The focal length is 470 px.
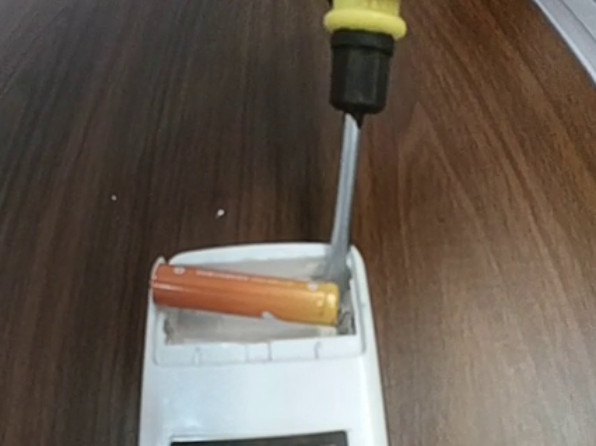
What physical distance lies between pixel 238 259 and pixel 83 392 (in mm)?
59

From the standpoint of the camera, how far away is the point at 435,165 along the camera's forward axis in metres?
0.151

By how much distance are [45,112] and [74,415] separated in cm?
15.0

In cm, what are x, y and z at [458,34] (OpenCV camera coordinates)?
(7.3, -8.6, 19.5)

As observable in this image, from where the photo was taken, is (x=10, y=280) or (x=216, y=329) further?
(x=10, y=280)

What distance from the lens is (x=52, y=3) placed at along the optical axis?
28.5cm

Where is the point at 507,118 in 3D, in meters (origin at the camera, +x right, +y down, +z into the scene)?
(0.078, -0.040, 0.161)

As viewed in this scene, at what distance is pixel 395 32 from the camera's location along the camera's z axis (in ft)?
0.328

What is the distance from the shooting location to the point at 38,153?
0.596 feet

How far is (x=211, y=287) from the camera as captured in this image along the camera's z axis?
0.105 m

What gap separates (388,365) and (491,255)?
0.149ft

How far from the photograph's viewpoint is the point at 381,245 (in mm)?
135

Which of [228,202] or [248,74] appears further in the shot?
[248,74]

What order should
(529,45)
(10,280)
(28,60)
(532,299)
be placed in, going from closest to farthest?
(532,299), (10,280), (529,45), (28,60)

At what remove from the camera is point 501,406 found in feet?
0.341

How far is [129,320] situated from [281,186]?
2.51 inches

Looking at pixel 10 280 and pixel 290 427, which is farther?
pixel 10 280

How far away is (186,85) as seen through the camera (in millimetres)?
192

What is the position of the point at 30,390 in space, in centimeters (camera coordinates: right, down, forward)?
(-8.0, 4.9, 11.8)

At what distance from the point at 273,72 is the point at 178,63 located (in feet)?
0.156

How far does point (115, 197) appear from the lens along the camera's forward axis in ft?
0.521

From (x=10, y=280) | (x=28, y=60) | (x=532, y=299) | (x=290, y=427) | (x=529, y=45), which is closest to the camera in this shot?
(x=290, y=427)

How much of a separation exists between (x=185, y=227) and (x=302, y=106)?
65 mm
